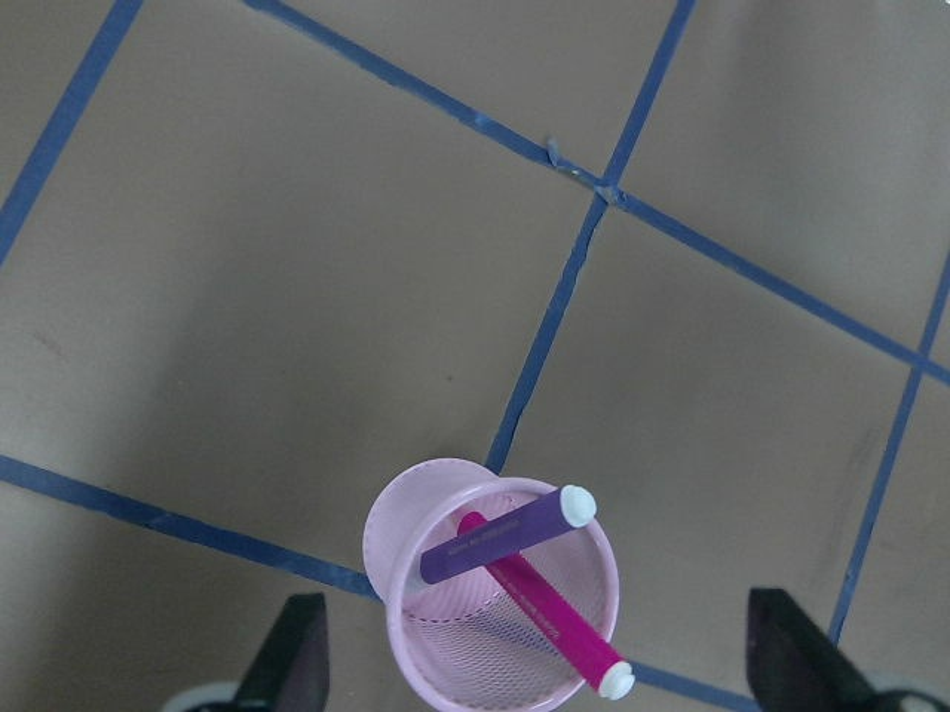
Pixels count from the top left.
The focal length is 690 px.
Relative to the gripper, the pink pen at pixel (609,674) is on the right.
In the wrist camera image, pointing straight at the pink pen at pixel (609,674) requires the gripper to move down.
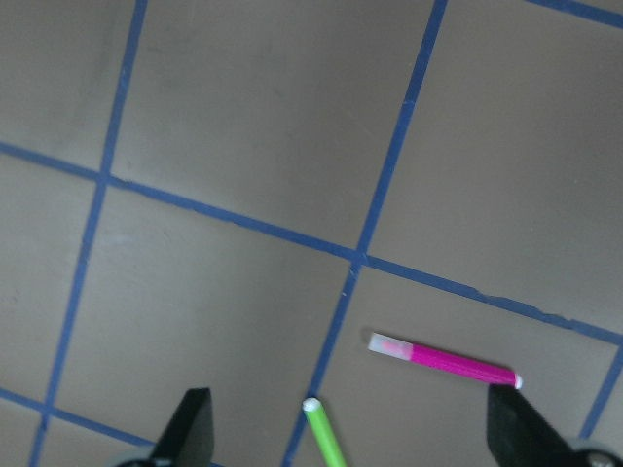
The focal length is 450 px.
Relative to the gripper, the green pen at pixel (312,408) is on the left.
In the wrist camera image, pointing straight at the green pen at pixel (312,408) requires the gripper to move down.
